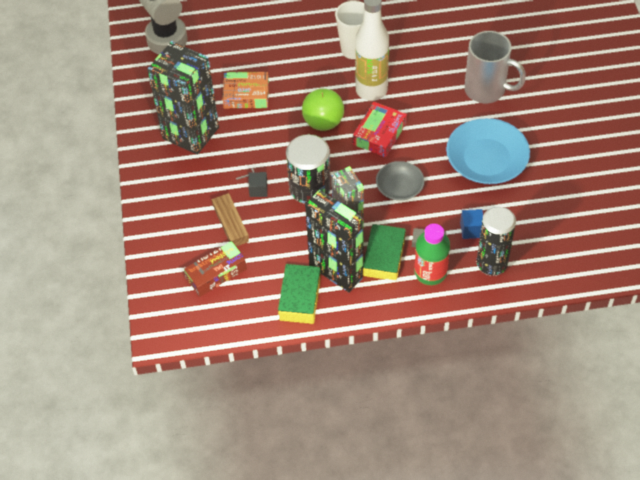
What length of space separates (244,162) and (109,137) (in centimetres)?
95.9

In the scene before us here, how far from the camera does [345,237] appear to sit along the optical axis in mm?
1870

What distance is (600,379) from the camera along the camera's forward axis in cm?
261.4

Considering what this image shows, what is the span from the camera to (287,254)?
205.1 cm

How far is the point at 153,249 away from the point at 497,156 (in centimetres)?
63.4

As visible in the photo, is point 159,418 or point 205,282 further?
point 159,418

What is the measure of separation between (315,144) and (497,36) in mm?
411

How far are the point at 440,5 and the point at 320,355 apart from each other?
2.679ft

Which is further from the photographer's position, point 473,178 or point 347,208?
point 473,178

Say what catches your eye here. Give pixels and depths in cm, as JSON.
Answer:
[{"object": "block", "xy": [230, 220], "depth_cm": 206.7}, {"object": "mug", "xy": [490, 67], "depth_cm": 214.1}]

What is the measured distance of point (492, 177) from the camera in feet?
6.949

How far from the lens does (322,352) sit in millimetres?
2671

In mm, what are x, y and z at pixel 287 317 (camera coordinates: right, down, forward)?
(-53, 127, 1966)

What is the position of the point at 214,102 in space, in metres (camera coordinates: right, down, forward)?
(-0.189, -0.246, 2.145)

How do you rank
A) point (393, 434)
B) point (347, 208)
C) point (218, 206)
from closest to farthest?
1. point (347, 208)
2. point (218, 206)
3. point (393, 434)

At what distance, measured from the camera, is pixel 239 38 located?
2.331m

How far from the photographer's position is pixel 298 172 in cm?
203.2

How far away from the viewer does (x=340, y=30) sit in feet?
7.331
